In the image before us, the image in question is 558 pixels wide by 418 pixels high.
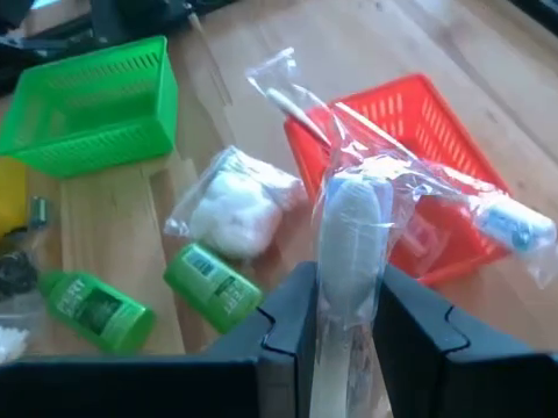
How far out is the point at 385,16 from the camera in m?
0.400

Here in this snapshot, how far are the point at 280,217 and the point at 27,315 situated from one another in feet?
0.676

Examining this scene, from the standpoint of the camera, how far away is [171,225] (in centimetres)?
32.1

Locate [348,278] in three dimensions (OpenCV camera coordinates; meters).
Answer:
(0.016, 0.016, 0.085)

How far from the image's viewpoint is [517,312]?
0.737 ft

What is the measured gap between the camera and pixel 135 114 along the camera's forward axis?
0.406m

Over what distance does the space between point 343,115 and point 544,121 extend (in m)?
0.172

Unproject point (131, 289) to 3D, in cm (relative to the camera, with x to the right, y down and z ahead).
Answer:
(-11.4, 6.3, 30.2)

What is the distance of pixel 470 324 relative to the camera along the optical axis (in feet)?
0.210

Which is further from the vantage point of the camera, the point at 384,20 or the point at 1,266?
the point at 384,20

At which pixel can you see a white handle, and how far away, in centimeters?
(352, 251), 8.2 centimeters

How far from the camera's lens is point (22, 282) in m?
0.316

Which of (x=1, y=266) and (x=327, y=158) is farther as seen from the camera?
(x=1, y=266)

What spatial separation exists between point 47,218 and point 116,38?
232mm

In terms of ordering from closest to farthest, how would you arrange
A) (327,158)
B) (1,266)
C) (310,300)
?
1. (310,300)
2. (327,158)
3. (1,266)

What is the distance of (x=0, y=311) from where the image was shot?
301 millimetres

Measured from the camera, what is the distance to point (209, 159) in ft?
1.160

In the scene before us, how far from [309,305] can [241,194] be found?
0.223 metres
